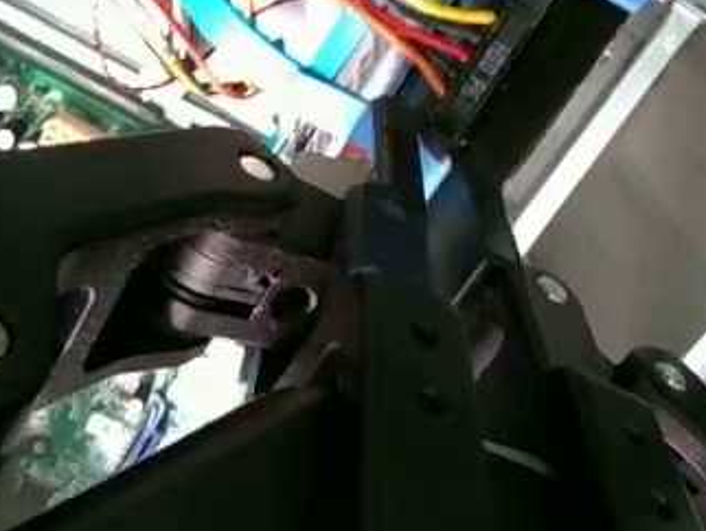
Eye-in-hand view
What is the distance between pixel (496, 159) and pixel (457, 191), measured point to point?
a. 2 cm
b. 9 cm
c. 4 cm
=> a. 2 cm
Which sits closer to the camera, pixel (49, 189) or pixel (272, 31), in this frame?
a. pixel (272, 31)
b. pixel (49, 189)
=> b. pixel (49, 189)
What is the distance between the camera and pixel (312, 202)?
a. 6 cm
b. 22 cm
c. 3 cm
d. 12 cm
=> d. 12 cm
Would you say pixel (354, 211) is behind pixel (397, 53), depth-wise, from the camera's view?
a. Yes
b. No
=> b. No
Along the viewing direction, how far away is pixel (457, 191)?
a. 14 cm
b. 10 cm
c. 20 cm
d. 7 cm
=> a. 14 cm
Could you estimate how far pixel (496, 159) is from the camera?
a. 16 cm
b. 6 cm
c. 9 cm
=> a. 16 cm
